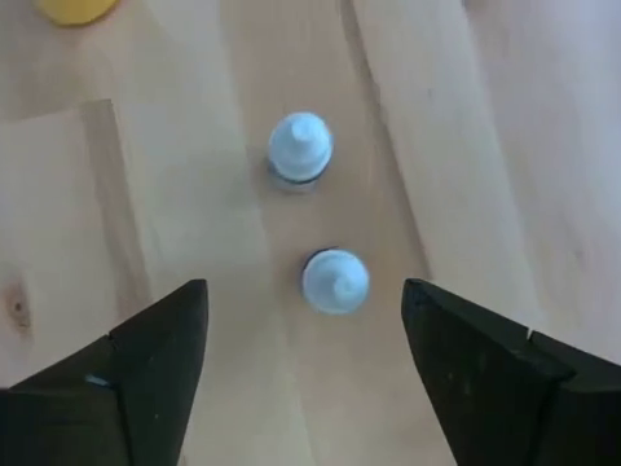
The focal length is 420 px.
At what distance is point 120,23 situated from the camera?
0.151 metres

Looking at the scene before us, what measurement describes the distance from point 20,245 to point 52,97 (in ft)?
0.183

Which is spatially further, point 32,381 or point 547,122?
point 547,122

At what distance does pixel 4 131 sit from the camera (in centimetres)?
14.6

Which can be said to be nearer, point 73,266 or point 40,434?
point 40,434

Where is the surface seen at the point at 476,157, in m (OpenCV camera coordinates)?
(0.060, -0.027, 0.158)

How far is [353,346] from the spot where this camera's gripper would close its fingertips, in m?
0.050

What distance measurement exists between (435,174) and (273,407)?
10.2cm

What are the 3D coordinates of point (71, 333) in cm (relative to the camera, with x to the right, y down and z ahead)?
(-8.6, 3.6, 14.5)

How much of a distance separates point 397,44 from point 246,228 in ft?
0.287

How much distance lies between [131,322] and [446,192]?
0.391 ft

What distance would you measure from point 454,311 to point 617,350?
11.0 cm

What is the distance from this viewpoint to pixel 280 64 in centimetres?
15.4

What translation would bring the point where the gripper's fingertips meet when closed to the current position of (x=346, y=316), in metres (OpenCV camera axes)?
(0.011, 0.011, 0.043)

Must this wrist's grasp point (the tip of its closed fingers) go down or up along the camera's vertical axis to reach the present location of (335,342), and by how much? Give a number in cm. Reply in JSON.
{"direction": "down", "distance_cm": 2.0}

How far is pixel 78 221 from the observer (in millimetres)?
147

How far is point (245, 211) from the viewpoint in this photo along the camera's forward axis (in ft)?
0.496

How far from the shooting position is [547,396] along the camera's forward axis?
61mm

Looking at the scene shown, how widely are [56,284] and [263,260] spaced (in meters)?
0.076

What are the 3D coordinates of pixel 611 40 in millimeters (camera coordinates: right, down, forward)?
(109, -70, 163)

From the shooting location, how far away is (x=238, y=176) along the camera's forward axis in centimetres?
15.2

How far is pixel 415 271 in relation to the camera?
6.08 inches

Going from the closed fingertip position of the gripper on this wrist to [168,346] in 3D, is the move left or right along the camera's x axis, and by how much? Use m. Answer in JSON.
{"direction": "left", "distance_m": 0.027}

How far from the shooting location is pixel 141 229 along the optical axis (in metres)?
0.148
